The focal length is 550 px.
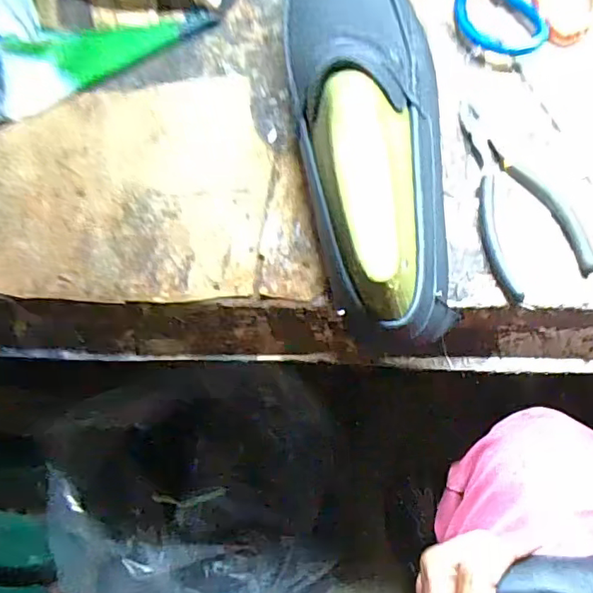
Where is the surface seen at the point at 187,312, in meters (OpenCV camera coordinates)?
(-0.077, 0.018, 0.456)

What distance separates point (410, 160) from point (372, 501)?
1.963 ft

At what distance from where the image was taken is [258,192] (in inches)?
17.95

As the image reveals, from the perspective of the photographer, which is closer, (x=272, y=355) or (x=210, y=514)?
(x=272, y=355)

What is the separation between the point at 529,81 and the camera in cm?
42.6

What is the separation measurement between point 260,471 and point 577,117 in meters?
0.635

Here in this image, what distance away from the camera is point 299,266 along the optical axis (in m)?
0.425

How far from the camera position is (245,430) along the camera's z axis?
82.9 cm

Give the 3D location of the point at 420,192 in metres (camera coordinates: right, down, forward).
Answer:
(0.080, -0.062, 0.355)

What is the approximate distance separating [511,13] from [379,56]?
5.71 inches

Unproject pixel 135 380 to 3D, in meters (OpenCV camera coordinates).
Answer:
(-0.215, 0.128, 0.831)

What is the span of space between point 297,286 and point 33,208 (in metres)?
0.214

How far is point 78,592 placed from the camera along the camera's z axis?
774mm

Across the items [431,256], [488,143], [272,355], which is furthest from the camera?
[272,355]

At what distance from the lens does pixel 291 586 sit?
781 millimetres

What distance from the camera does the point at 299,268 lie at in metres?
0.424

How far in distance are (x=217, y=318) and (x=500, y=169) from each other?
24.1 centimetres

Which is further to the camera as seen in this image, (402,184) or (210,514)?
(210,514)

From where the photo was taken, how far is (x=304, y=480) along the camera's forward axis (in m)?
0.800

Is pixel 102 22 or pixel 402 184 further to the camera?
pixel 102 22

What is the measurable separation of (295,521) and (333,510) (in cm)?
5.9

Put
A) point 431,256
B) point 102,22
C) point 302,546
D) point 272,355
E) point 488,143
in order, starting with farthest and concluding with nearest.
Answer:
point 302,546 → point 102,22 → point 272,355 → point 488,143 → point 431,256

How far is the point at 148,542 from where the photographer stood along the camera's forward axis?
86.6 centimetres
